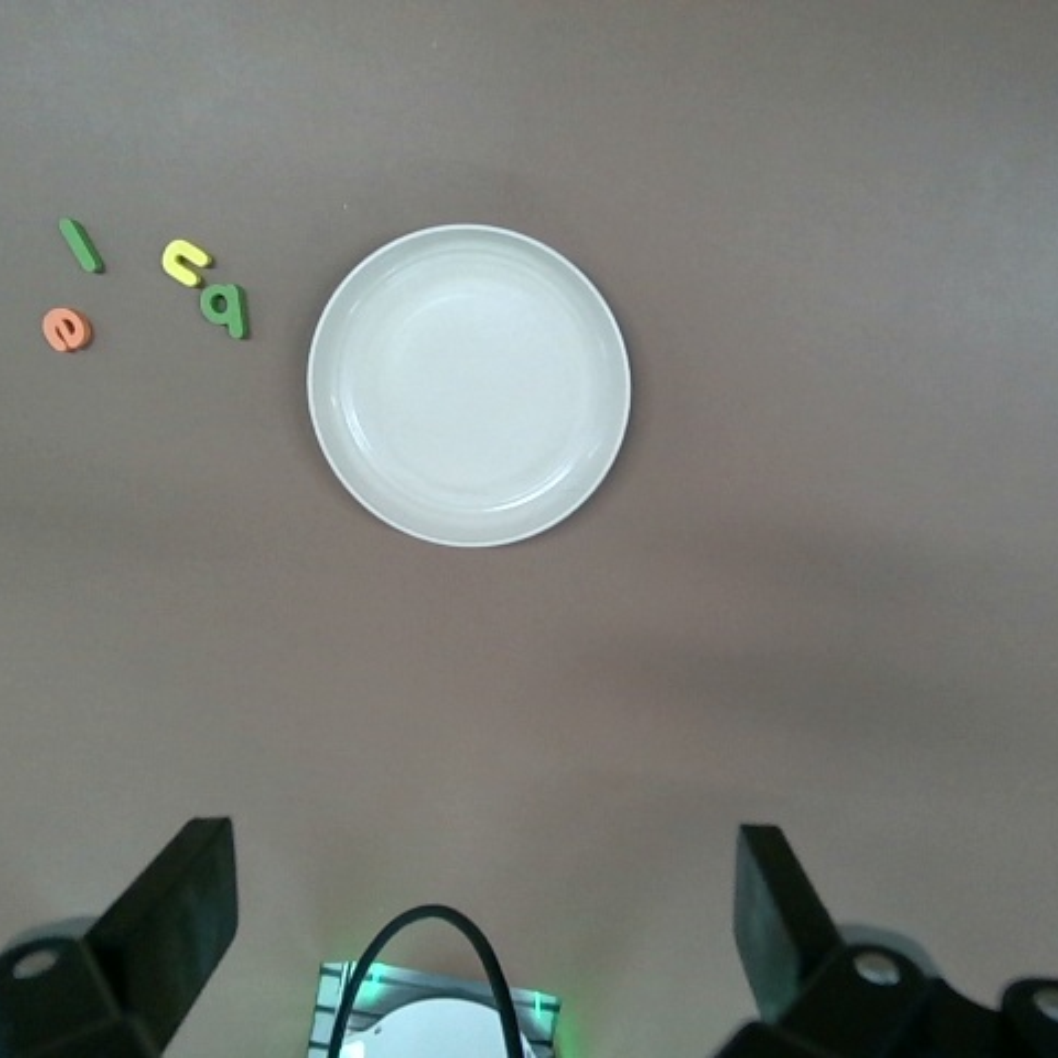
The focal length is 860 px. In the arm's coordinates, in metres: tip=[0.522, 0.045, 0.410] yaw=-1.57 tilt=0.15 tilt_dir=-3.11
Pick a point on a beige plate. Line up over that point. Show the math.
Beige plate: pixel (470, 382)
Where the gripper would land: (523, 457)
Offset right in the image ≈ -0.033 m
Offset up in the image ≈ 0.049 m
Image right, in the arm's axes = (cos(yaw), sin(yaw)) = (cos(-1.57), sin(-1.57)) = (0.001, -1.000)
Image up, in the arm's axes = (-sin(yaw), cos(yaw)) = (1.000, 0.001)
Move = offset right * image right + offset up * image up = -0.033 * (0.001, -1.000) + 0.049 * (1.000, 0.001) = (0.049, 0.033) m
Target = tip + move = (0.522, 0.045) + (0.049, 0.033) = (0.571, 0.078) m
Length of the move = sqrt(0.049^2 + 0.033^2) = 0.059 m
Lined up before the move (within 0.02 m)? 0.059 >= 0.02, so no
